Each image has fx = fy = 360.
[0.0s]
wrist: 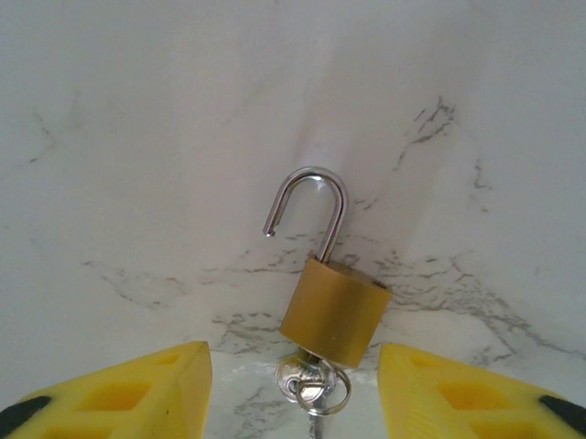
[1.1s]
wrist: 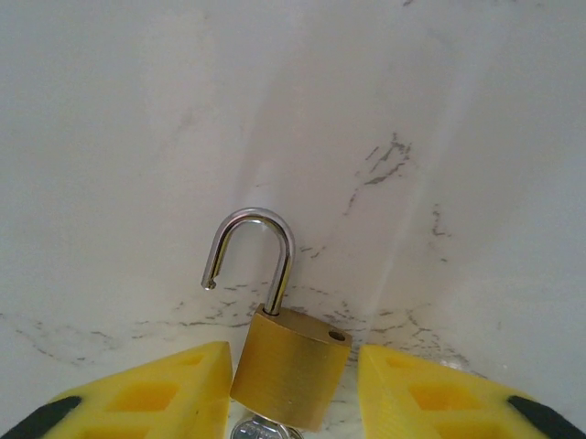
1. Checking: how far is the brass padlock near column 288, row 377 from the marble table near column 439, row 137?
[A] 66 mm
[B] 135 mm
[A]
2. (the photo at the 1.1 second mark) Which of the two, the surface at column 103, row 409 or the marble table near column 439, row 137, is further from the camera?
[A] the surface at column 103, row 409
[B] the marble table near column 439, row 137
[B]
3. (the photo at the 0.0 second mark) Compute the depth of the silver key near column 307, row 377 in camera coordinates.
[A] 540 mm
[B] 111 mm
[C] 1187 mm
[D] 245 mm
[B]
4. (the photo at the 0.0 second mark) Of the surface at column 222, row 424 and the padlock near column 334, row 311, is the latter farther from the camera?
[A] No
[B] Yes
[A]
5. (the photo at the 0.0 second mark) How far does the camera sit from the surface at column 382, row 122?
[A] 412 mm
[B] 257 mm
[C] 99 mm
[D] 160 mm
[C]
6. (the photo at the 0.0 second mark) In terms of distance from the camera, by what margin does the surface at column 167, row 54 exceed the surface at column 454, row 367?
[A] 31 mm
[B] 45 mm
[A]
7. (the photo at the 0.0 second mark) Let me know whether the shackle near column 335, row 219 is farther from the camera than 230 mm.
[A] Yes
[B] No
[B]
